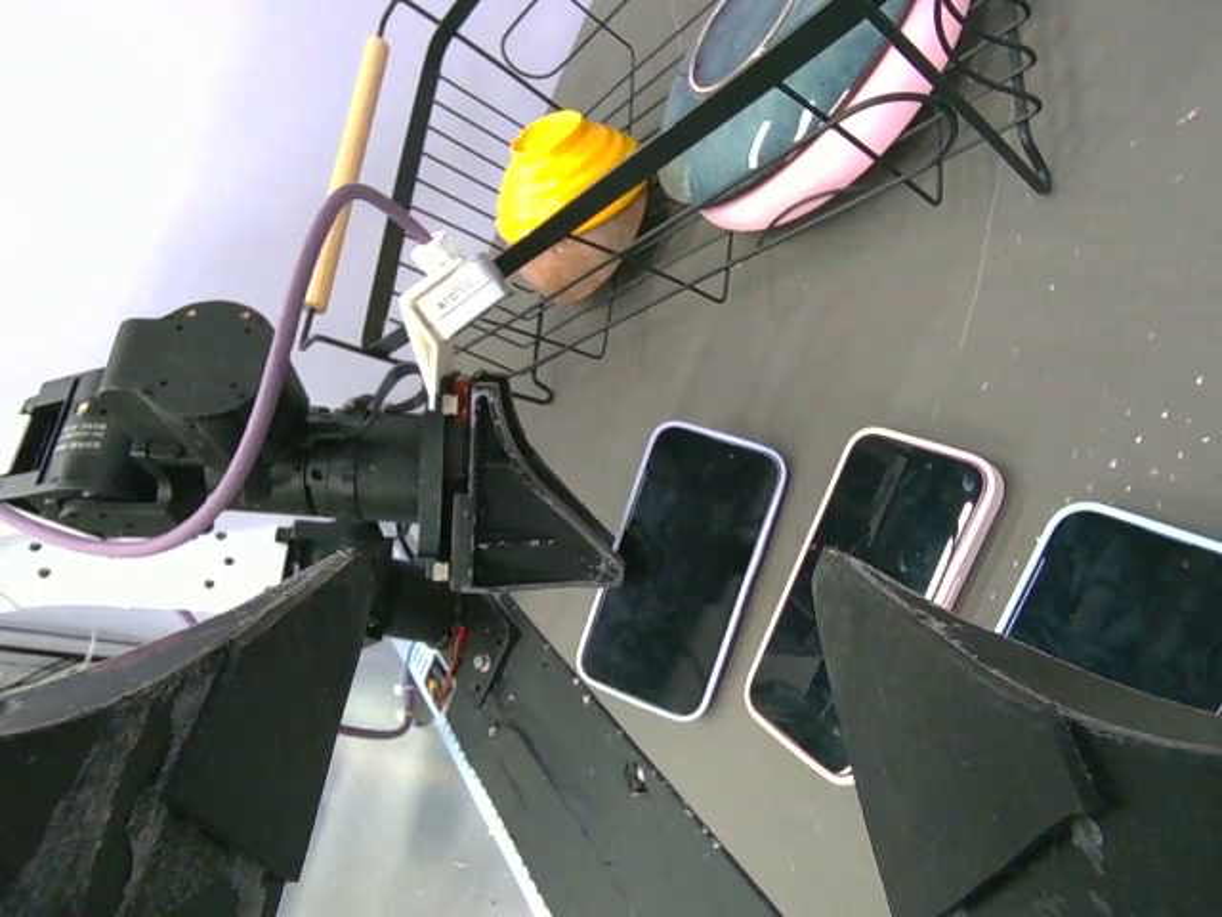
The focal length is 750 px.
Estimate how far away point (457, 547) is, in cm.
34.8
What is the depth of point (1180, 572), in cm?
24.5
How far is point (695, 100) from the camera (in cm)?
45.4
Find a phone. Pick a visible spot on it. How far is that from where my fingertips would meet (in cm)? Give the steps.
Where the fingertips would meet: at (591, 566), depth: about 14.9 cm
Phone: at (707, 491), depth: about 42.9 cm
Forward = object depth - fingertip depth = 42.9 - 14.9 = 28.0 cm
Right of the fingertips: about 5.9 cm
Down from the fingertips: about -0.5 cm
Total distance = sqrt(forward^2 + right^2 + down^2) = sqrt(28.0^2 + 5.9^2 + (-0.5)^2) = 28.6 cm
